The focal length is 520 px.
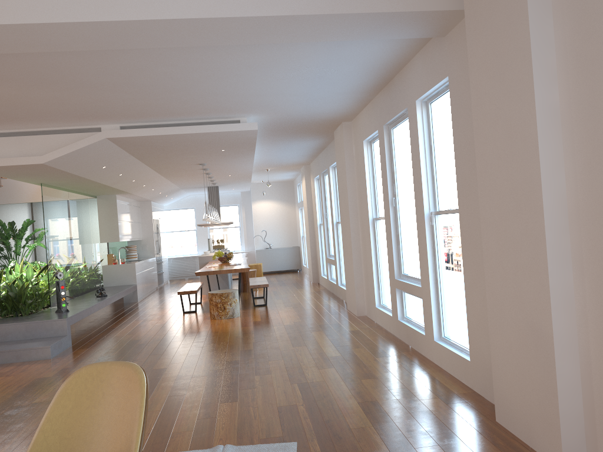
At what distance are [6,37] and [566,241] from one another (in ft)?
11.4

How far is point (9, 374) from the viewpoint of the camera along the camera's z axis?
5.44 m

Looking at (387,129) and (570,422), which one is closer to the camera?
(570,422)

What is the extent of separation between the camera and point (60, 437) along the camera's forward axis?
7.44ft

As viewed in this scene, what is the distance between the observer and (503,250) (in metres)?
2.99

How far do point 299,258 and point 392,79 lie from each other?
414 inches

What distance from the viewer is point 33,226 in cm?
1132

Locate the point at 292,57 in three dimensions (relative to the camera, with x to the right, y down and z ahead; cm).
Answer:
(-7, -140, 435)

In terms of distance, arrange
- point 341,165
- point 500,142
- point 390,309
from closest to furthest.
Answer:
point 500,142
point 390,309
point 341,165

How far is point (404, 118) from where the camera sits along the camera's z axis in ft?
16.9

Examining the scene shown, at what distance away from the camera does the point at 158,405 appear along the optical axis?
4.05 meters

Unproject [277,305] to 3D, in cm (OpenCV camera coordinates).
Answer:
(-42, 135, 891)

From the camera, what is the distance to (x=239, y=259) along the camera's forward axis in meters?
11.1

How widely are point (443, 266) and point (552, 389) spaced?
1.93 metres

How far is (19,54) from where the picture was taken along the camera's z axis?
381 cm

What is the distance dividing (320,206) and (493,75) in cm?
844

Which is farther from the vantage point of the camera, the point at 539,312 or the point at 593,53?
the point at 539,312

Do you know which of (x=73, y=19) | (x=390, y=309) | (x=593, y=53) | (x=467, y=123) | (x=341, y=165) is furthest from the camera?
(x=341, y=165)

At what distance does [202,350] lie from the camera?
585 cm

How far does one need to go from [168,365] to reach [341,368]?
5.97 ft

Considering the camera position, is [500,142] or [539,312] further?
[500,142]

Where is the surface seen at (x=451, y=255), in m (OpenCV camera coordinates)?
(1.23, 0.24, 4.28)

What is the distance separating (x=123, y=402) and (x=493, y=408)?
2396 mm
